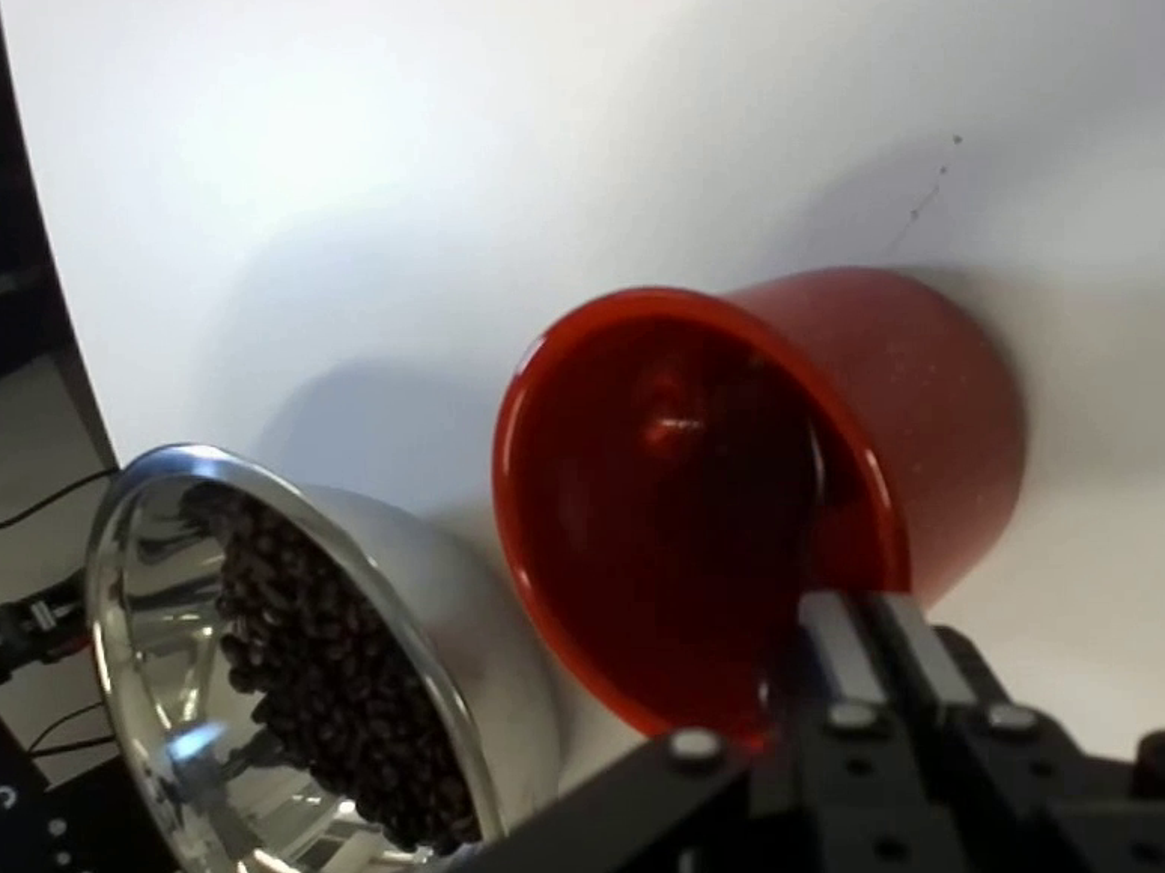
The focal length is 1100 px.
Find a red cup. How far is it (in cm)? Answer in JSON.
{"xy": [757, 438], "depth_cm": 26.5}
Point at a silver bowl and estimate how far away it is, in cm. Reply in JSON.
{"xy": [289, 863], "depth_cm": 40.6}
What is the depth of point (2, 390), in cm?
168.3
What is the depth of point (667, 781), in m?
0.11
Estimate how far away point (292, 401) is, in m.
0.40
